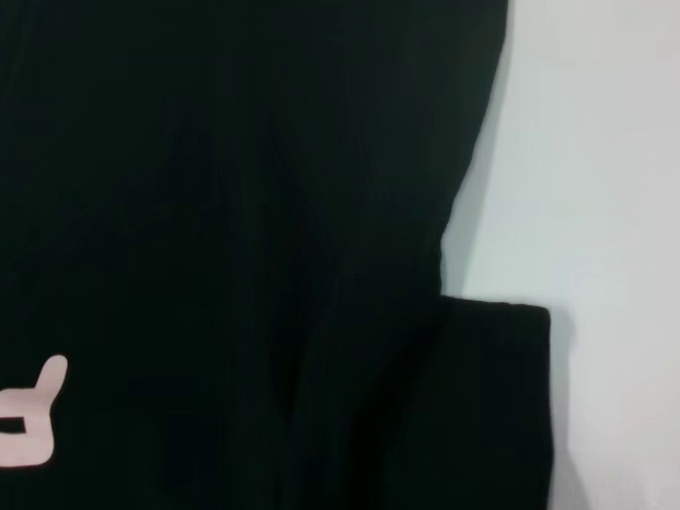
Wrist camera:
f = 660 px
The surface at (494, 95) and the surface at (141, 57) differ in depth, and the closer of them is the surface at (494, 95).
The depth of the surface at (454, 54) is 27.4cm.
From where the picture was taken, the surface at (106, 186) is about 31.1cm away.
